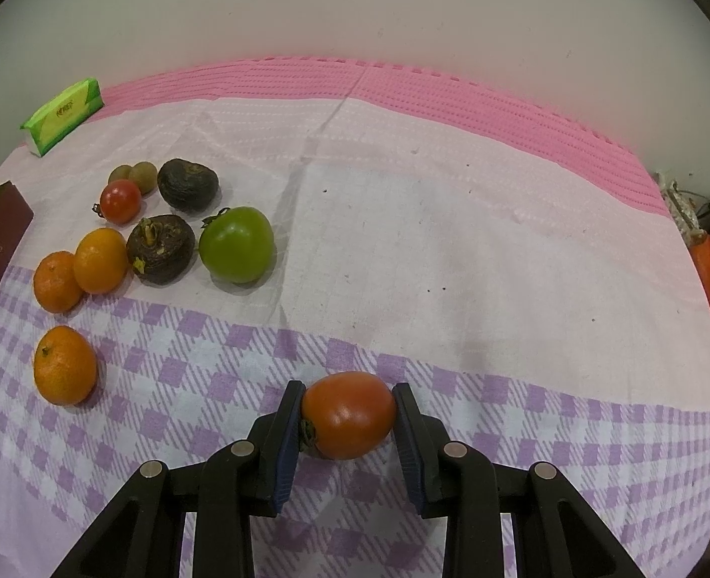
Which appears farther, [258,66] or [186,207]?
[258,66]

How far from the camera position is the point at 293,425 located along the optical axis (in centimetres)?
9.1

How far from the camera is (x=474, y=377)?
0.133 m

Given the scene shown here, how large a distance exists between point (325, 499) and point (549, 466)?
0.084m

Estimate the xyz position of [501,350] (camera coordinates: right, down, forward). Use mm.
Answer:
(74, 30, 141)

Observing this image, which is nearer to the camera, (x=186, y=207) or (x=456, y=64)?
(x=186, y=207)

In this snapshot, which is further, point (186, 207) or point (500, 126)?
point (500, 126)

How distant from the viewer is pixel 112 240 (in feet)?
0.424

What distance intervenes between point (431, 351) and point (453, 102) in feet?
0.974

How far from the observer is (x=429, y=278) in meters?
0.159

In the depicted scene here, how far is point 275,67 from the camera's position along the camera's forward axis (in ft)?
1.054

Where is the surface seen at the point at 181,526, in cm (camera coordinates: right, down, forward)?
(-4.7, 6.3, 5.5)

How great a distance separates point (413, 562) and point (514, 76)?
50.7 centimetres

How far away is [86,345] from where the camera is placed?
106mm

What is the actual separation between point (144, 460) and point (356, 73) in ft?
1.364

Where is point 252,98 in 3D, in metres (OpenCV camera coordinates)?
(-0.105, -0.202, 0.268)

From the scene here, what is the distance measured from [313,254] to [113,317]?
11.9 cm

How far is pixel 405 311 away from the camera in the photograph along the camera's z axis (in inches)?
5.82

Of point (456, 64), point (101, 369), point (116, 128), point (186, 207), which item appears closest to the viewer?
point (101, 369)

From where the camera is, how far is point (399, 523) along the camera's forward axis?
97 mm

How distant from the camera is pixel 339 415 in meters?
0.094

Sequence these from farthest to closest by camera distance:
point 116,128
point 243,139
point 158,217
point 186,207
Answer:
1. point 116,128
2. point 243,139
3. point 186,207
4. point 158,217

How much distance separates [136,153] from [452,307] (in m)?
0.293
